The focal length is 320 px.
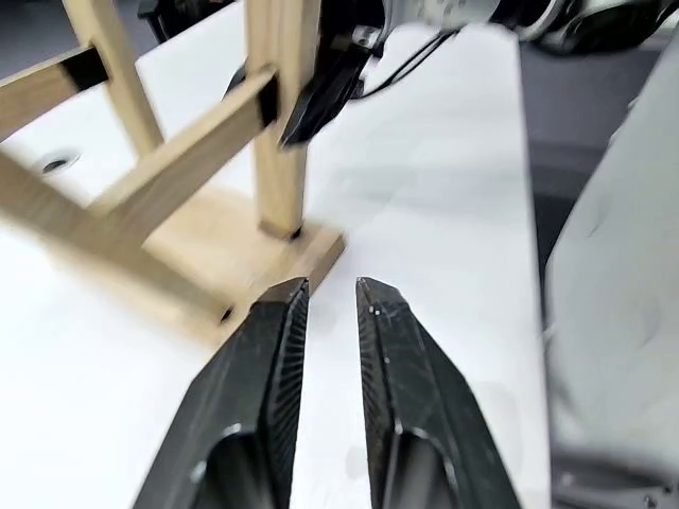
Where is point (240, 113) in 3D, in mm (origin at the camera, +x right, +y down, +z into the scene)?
(-50, -79, 163)

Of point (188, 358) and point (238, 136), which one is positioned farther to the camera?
point (188, 358)

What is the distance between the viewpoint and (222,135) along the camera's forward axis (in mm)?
158

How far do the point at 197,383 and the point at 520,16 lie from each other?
32.0cm

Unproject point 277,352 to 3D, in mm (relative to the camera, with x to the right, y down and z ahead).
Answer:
(-12, 16, 64)

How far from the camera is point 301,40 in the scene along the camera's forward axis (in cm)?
16.2

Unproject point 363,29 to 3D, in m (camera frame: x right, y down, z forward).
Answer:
(0.015, -0.148, 0.197)

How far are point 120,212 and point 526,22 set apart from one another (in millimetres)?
303

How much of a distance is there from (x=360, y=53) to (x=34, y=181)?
177mm

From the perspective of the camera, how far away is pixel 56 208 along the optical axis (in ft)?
0.368

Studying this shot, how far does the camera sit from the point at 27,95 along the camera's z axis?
0.186 meters

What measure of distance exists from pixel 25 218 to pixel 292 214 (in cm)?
16.7

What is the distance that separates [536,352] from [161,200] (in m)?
0.253

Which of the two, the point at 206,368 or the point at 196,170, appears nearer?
the point at 206,368

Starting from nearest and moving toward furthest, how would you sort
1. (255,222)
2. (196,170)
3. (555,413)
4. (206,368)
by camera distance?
1. (206,368)
2. (196,170)
3. (555,413)
4. (255,222)

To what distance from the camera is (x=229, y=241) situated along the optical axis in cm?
27.9

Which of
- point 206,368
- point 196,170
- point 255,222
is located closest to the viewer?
point 206,368

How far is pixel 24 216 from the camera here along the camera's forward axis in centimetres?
10.6

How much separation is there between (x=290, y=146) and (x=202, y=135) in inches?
1.83

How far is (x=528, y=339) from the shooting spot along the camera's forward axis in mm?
236

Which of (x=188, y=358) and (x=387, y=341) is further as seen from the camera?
(x=188, y=358)

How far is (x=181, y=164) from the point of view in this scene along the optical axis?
14.6 cm

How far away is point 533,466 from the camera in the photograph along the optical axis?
0.188 meters
